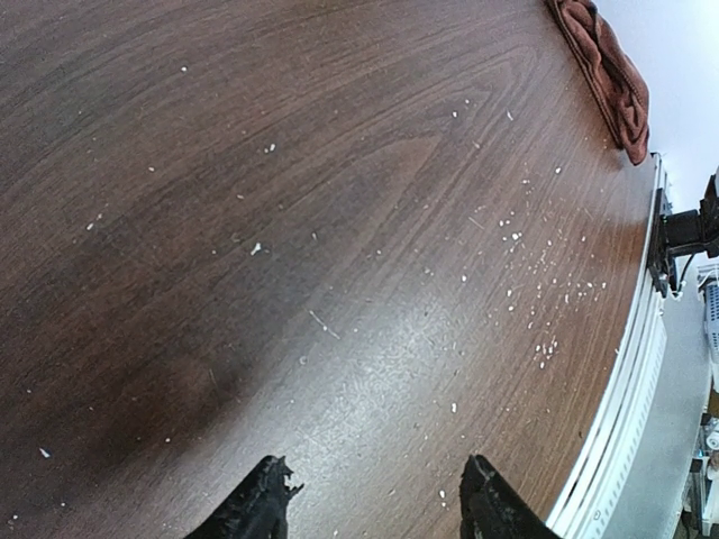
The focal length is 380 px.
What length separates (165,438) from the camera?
0.12 meters

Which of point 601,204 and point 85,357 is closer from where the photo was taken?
point 85,357

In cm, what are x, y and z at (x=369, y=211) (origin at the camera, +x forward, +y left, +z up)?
(18.3, 0.0, 3.4)

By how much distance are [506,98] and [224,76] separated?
21.7 cm

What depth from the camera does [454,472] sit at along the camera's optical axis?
191 mm

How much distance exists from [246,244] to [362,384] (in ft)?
0.27

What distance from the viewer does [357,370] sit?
16.9cm

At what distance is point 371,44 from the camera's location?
201 mm

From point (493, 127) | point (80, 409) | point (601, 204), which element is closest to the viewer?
point (80, 409)

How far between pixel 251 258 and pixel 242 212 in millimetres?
20

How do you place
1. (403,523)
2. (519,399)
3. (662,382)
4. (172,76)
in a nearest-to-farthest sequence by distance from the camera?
(172,76) < (403,523) < (519,399) < (662,382)

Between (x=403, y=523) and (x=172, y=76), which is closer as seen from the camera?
(x=172, y=76)

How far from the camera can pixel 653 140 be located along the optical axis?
52.5 cm

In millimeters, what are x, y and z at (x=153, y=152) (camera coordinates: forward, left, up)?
(133, 89, 53)

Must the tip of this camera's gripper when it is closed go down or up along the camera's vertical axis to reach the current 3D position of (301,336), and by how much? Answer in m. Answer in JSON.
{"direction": "up", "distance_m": 0.029}

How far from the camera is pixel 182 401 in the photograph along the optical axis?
0.420 feet

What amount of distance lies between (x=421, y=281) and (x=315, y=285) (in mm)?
59

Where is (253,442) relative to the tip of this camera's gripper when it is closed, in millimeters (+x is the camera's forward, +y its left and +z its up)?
(47, 48, -13)

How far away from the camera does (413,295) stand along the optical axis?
0.19 m

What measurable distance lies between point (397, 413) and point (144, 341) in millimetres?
119

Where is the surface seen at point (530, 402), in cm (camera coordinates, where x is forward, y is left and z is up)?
(23.2, -11.0, -8.3)

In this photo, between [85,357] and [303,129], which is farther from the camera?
[303,129]

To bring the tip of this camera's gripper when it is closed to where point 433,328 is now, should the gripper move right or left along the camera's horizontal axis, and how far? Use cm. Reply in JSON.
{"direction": "right", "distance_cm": 3.2}

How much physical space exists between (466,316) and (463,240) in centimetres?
4.4

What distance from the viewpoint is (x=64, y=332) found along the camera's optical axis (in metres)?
0.11

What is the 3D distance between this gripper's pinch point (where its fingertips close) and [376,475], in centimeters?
8.4

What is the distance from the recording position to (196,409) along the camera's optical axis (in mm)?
130
